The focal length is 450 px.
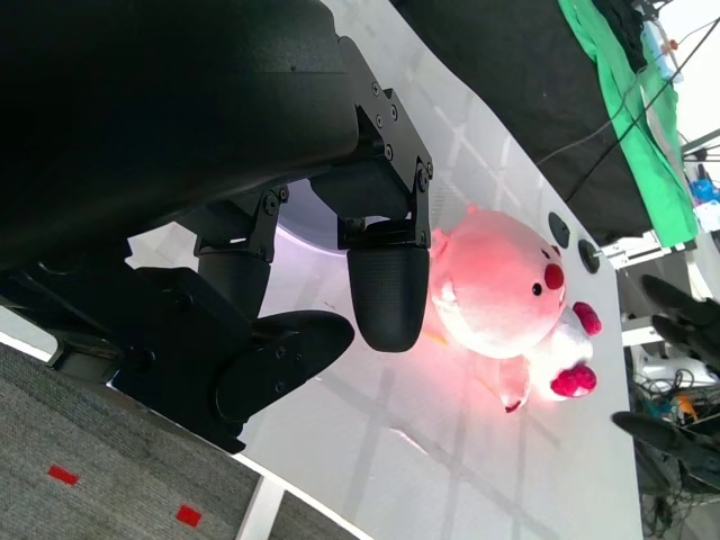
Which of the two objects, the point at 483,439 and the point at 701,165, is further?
the point at 701,165

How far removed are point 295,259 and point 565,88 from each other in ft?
2.492

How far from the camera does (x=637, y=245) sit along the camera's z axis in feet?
3.460

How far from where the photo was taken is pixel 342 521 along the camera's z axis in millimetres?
278

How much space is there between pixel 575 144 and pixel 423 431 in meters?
0.796

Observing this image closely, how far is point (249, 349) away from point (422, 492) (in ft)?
0.937

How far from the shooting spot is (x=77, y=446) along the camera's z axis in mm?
734

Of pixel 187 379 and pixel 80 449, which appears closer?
pixel 187 379

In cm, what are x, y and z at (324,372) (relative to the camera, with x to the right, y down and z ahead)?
(-2.8, 7.0, 30.1)

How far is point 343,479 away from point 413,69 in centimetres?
43.4

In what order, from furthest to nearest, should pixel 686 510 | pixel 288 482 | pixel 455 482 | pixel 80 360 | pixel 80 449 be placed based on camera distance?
pixel 686 510
pixel 80 449
pixel 455 482
pixel 288 482
pixel 80 360

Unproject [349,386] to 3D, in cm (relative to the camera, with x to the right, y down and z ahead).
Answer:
(-1.2, 8.2, 31.3)

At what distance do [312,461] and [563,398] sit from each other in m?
0.367

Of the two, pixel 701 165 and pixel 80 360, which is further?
pixel 701 165

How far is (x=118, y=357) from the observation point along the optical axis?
73 mm

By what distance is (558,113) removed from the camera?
0.877 meters

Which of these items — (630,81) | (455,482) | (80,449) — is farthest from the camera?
(630,81)

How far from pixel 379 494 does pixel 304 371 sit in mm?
232

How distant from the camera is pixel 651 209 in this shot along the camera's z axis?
0.961m

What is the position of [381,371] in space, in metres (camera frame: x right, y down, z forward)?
(0.012, 0.077, 0.339)

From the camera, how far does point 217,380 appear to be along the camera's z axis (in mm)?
87

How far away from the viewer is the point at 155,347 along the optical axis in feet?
0.252

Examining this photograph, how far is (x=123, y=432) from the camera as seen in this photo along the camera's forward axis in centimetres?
78.5
